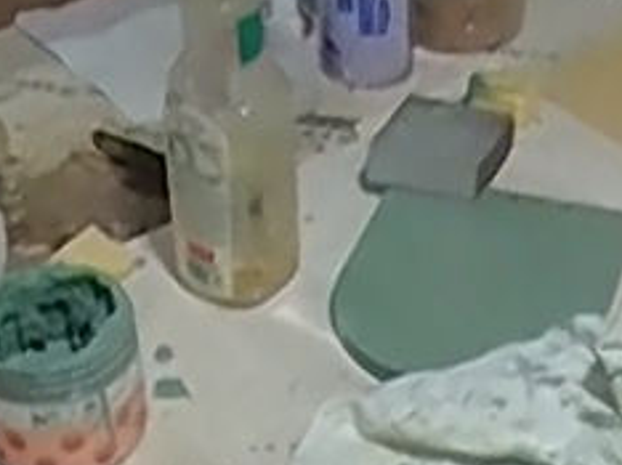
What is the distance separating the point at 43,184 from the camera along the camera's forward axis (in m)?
0.98

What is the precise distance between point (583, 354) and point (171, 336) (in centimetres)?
22.1

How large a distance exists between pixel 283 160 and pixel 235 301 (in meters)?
0.08

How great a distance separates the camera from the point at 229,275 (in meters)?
0.82

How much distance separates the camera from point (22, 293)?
2.399 ft

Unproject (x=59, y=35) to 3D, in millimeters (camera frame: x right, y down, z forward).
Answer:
(-185, -144, 1116)

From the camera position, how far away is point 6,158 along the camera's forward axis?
96.7 cm

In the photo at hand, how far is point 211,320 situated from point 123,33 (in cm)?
35.5

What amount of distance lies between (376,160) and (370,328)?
130 mm

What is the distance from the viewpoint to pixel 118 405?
2.338ft

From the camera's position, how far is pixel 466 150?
89.8 centimetres

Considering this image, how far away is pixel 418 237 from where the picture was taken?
2.832 feet

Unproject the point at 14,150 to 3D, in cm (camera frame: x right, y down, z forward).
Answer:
(-19.0, -5.3, 96.7)

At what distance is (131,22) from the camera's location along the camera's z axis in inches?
44.01

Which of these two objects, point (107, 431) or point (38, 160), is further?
point (38, 160)

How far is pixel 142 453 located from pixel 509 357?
0.624 feet

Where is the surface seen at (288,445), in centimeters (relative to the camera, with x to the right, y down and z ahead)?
(-1.1, 10.4, 73.2)

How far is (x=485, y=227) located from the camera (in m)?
0.87

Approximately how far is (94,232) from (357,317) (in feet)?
0.54
